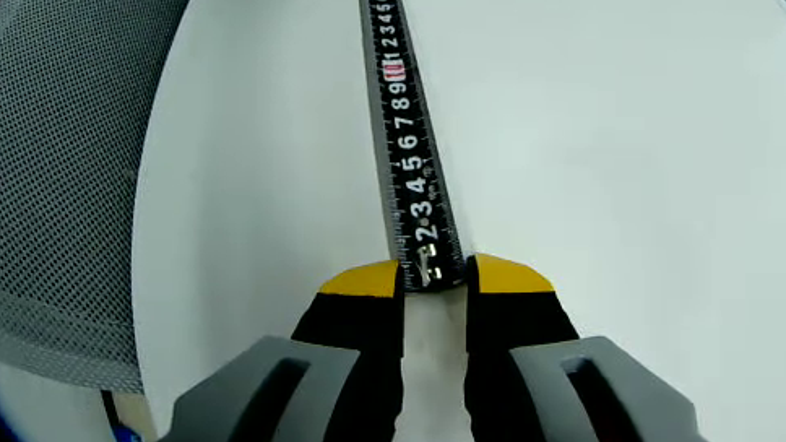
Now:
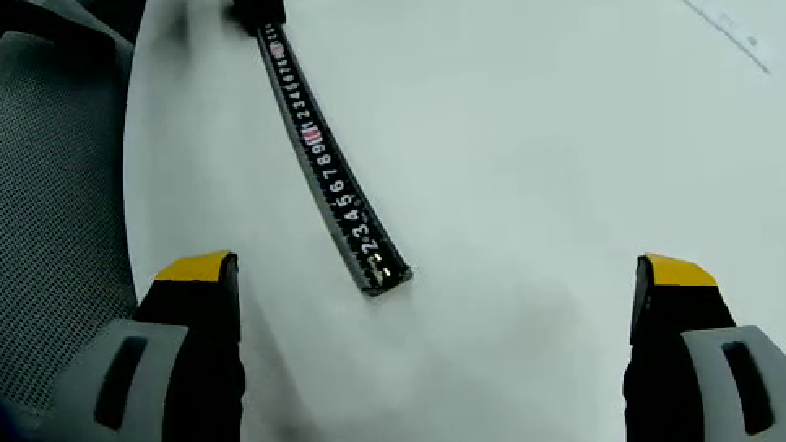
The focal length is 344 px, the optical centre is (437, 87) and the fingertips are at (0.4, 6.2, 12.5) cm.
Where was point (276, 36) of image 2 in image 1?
out of view
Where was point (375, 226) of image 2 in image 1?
[442, 208]
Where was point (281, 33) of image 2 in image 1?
out of view
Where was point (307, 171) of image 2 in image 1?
[375, 109]
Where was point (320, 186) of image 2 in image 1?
[387, 134]
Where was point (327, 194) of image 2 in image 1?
[392, 148]
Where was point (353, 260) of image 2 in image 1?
[398, 243]
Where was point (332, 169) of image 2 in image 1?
[407, 119]
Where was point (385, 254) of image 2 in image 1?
[443, 249]
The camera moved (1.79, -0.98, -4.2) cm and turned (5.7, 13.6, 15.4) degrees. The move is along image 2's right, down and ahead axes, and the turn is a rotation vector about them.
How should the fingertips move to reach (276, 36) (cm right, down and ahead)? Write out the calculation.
In image 1: out of view, so can't triangulate
Depth: about 26.0 cm
Right of the camera: about -13.3 cm
Down from the camera: about -4.2 cm
Offset = (right, down, depth) - fingertips = (-13.3, -4.2, 26.0) - (0.4, 6.2, 12.5) = (-13.7, -10.4, 13.5) cm
Would closing now pinch that exact spot? no
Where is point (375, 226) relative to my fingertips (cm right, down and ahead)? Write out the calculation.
In image 1: (442, 208)
Lens distortion: too large to triangulate
Depth: about 15.9 cm
Right of the camera: about -3.1 cm
Down from the camera: about 6.9 cm
Offset = (right, down, depth) - fingertips = (-3.1, 6.9, 15.9) - (0.4, 6.2, 12.5) = (-3.5, 0.7, 3.4) cm
Would closing now pinch that exact spot? no
